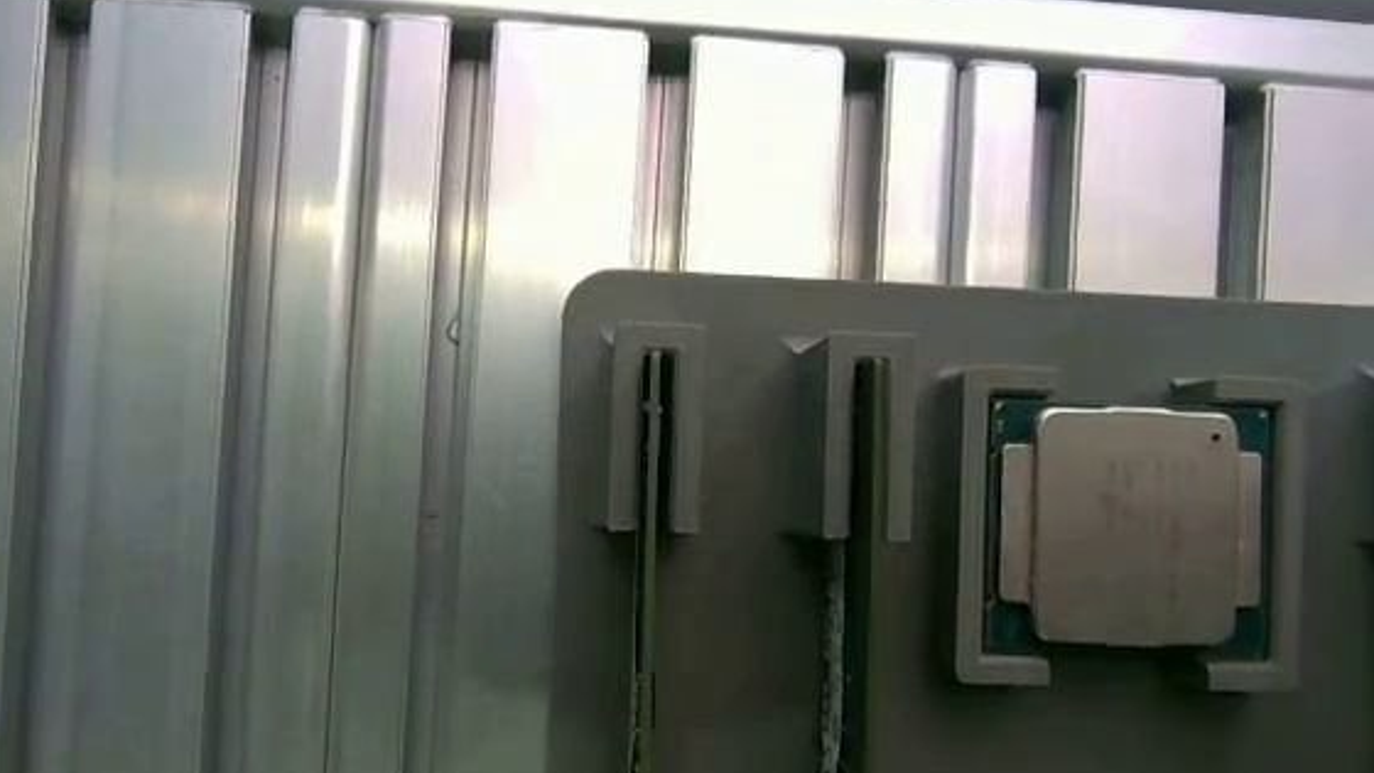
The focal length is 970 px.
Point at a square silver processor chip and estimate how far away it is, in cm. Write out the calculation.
Position in the image: (1132, 487)
Edges: (1136, 408), (1136, 646)
Size in pixels = 646 - 408 = 238 px
True size ≈ 4.3 cm
Distance = focal length · true size / size in pixels = 970 · 4.3 / 238 = 17.5 cm
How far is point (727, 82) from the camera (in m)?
0.194
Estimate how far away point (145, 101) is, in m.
0.189
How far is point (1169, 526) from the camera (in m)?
0.174
